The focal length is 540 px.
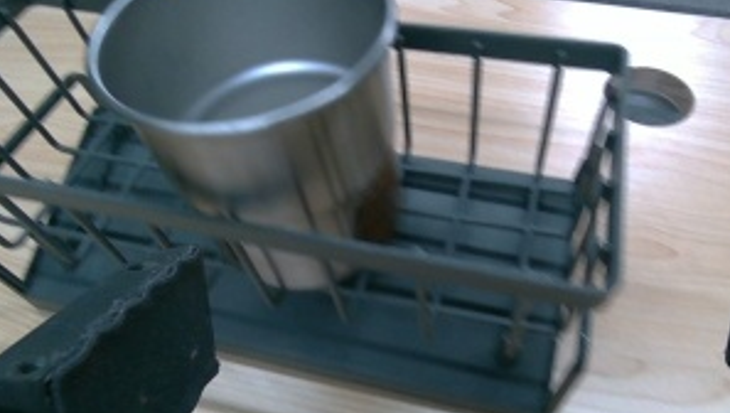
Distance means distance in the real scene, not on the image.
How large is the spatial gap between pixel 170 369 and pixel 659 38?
34.4cm

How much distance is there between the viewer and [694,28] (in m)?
0.319

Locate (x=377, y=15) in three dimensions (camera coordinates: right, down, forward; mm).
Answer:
(4, -55, 157)

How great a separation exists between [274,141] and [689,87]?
10.62 inches

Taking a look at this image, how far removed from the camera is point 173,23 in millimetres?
170

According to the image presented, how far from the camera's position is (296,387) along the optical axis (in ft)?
0.709

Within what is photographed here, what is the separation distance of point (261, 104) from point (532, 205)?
107 mm

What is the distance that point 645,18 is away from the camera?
1.084 feet

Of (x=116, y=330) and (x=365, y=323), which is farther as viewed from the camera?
(x=365, y=323)

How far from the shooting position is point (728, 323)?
205mm

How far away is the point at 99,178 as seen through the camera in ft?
0.820

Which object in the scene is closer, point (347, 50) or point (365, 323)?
point (347, 50)

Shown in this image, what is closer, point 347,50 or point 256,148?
point 256,148

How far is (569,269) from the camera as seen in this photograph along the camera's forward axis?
0.195 meters

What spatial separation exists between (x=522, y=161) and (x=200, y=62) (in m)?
0.164

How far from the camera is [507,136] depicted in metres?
0.284

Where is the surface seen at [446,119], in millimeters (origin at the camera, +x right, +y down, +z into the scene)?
(46, -49, 298)

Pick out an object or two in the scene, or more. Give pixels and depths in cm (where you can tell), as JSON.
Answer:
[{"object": "small round grey disc", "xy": [655, 94], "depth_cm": 30.9}, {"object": "dark wire rack", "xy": [495, 266]}, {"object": "steel cup", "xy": [261, 92], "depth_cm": 19.2}]
